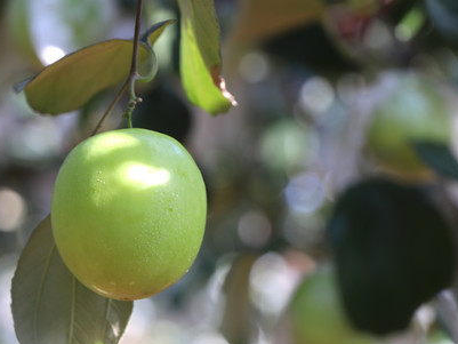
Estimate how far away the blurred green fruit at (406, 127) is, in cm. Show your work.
Endpoints: (408, 74), (409, 177)
Real span ~ 5.0 cm
Span in the image = sqrt((409 - 408)**2 + (177 - 74)**2) = 103 px
Focal length ~ 1490 px
Distance from the camera = focal length * real span / span in the image = 1490 * 5.0 / 103 = 72.3 cm
